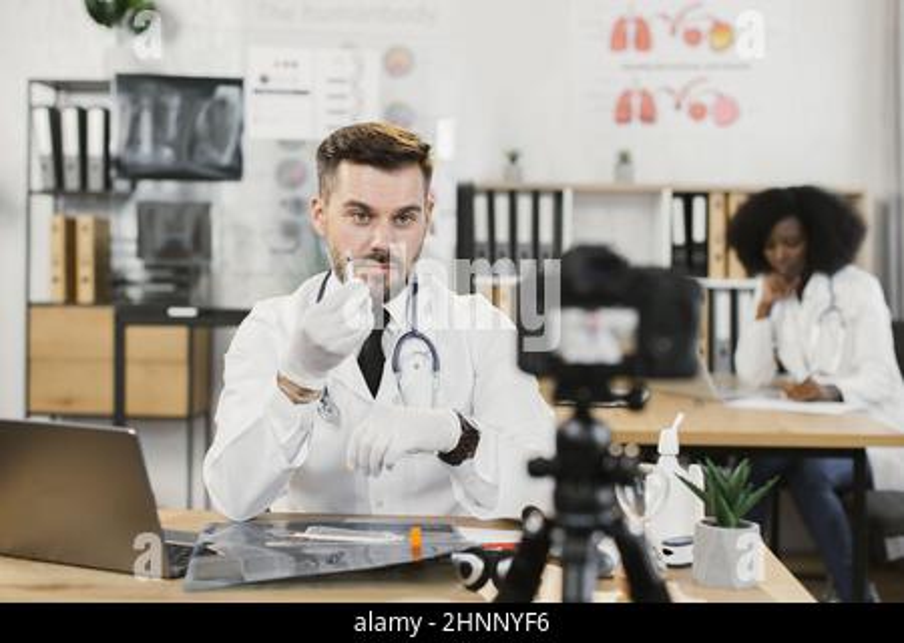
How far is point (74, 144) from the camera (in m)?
3.797
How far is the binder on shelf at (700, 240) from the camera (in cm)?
379.1
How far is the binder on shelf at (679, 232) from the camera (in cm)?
380.9
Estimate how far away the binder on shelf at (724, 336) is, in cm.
367.4
